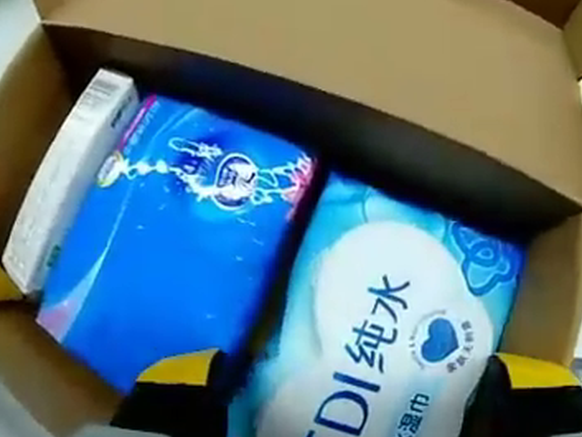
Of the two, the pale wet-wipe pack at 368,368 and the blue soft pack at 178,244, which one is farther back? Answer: the blue soft pack
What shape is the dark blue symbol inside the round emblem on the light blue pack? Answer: It is a heart.
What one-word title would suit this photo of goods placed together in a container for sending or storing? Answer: Packing
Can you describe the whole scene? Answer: An open brown cardboard box holds a slim white carton, a deep blue soft pack and a light blue pack with a white cloud-like patch and Chinese writing. Two black and yellow gripper tips reach in from the bottom of the view.
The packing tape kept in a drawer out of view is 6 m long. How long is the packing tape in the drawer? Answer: The packing tape is 6 m long.
